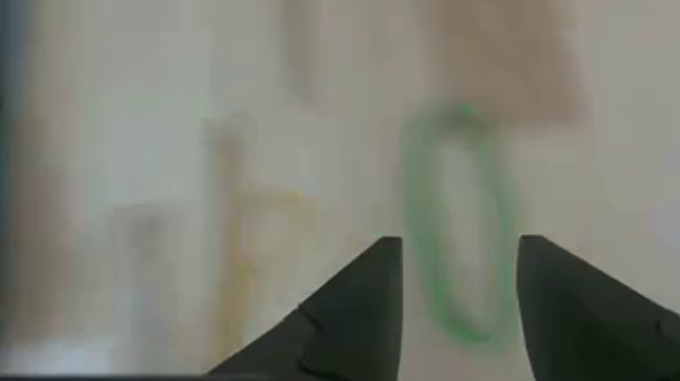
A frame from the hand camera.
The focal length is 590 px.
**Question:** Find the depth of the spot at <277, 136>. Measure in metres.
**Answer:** 0.216 metres

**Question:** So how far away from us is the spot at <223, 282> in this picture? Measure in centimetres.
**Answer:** 21.4 centimetres

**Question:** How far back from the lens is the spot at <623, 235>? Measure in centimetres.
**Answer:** 16.3 centimetres

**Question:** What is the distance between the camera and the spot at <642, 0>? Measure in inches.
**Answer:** 6.8 inches

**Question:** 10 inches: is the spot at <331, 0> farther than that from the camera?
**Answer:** no

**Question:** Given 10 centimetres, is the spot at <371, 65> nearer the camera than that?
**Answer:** no

